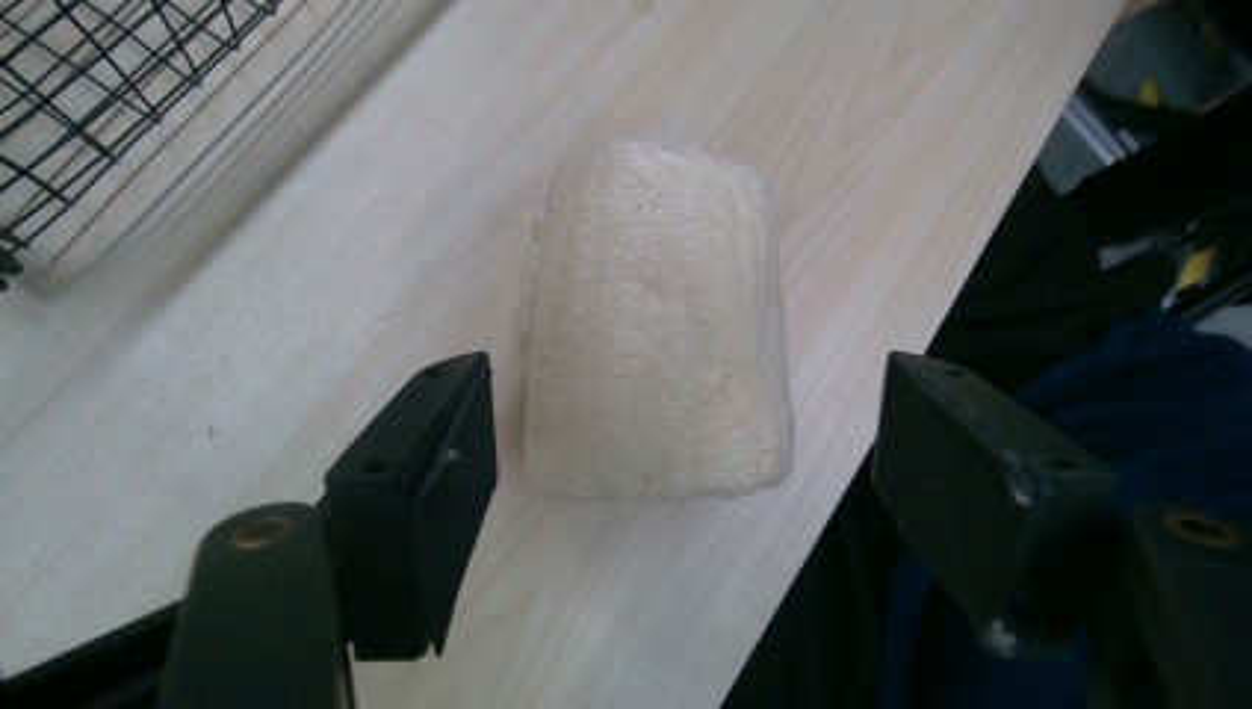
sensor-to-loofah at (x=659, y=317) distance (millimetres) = 134
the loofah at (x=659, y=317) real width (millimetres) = 58
